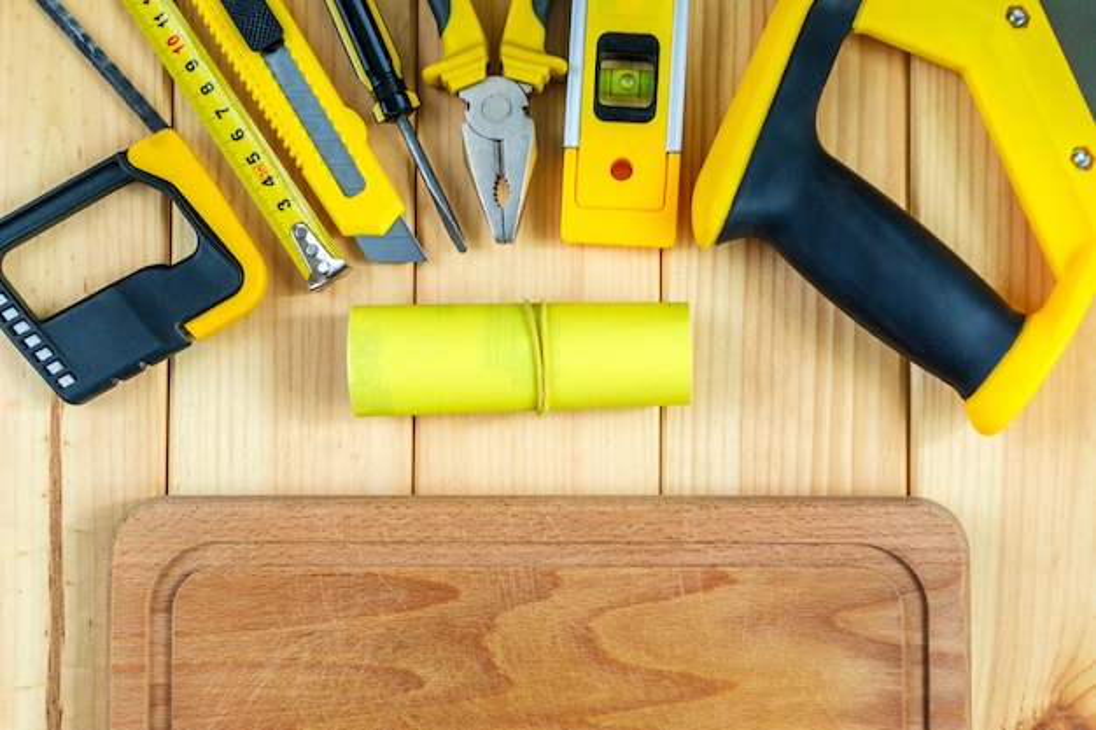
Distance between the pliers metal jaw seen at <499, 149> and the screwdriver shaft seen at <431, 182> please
Estimated: 2.8 cm.

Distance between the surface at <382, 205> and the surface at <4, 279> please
Estimated: 13.7 cm.

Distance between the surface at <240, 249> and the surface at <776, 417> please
Estimated: 20.2 cm.

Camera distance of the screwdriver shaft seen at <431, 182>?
The depth is 59.4 cm.

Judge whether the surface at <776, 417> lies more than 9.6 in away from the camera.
yes

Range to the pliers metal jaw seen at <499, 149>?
I'd say 58.9 cm.

